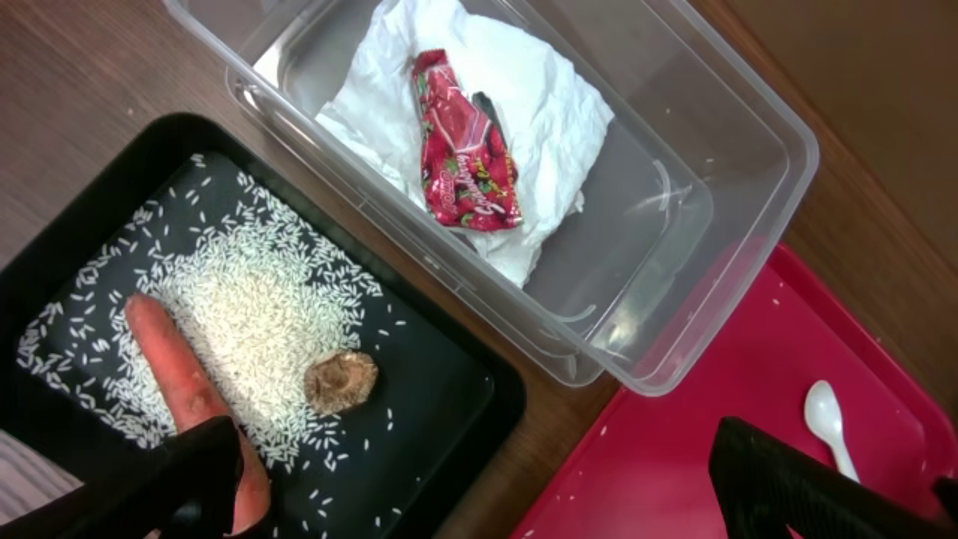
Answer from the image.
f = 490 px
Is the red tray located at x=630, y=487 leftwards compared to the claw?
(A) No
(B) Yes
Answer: A
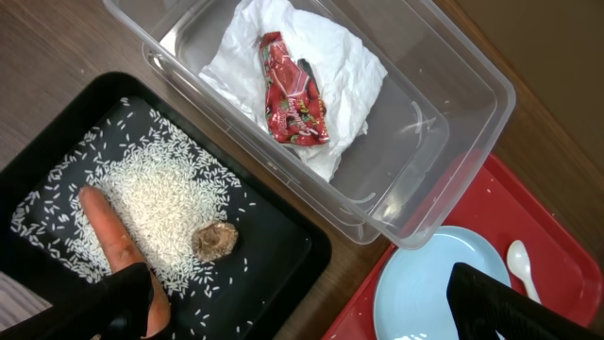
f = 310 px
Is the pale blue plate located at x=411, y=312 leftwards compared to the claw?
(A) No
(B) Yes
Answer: A
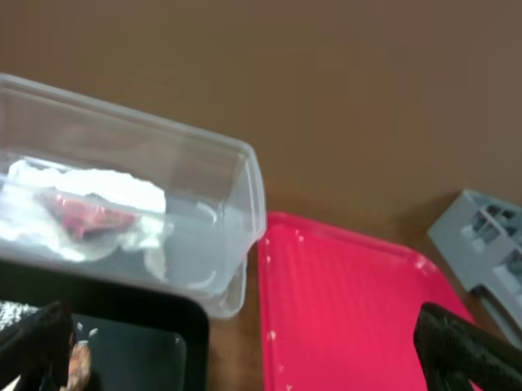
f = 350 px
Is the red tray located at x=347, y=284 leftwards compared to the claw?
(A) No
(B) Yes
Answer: A
